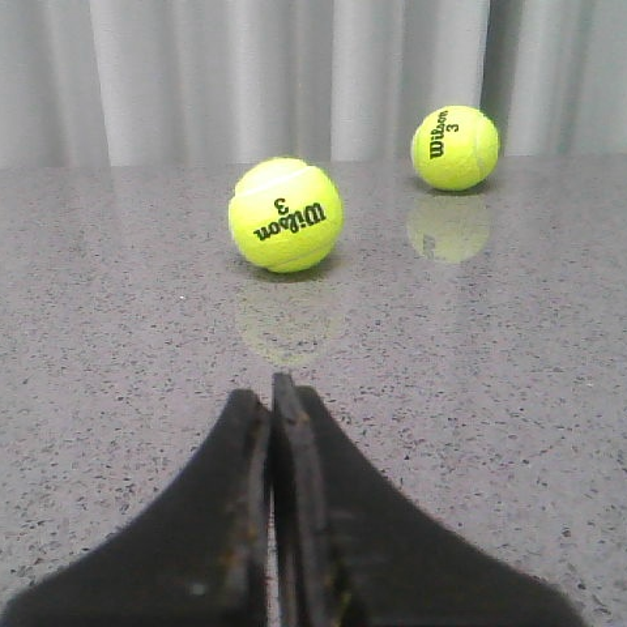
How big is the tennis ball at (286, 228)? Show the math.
Physical span ≈ 6.5 cm
Edge pixels: (286, 158), (286, 272)
Apparent span = 272 − 158 = 114 px
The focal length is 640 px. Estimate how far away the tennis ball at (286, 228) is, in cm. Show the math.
Distance from the camera = focal length × physical span ÷ apparent span = 640 × 6.5 ÷ 114 = 36.5 cm
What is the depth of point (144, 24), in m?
0.599
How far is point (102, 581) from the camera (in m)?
0.060
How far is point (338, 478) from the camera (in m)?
0.085
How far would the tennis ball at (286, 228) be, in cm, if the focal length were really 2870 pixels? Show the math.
Distance from the camera = focal length × physical span ÷ apparent span = 2870 × 6.5 ÷ 114 = 163.6 cm
